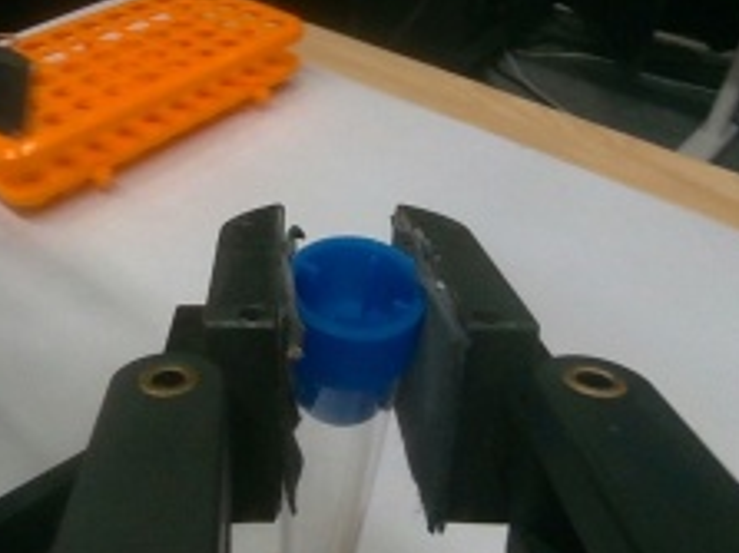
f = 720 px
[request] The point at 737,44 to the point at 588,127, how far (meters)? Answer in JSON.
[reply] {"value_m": 1.698}
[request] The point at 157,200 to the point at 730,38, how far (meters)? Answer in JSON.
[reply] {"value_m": 1.929}
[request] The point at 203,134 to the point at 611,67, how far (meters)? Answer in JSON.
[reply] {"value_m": 1.757}
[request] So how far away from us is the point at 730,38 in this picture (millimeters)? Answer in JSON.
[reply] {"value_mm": 1932}
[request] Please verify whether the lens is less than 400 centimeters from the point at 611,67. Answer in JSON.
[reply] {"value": true}
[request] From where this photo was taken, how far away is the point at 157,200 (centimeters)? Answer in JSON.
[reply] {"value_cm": 40.3}
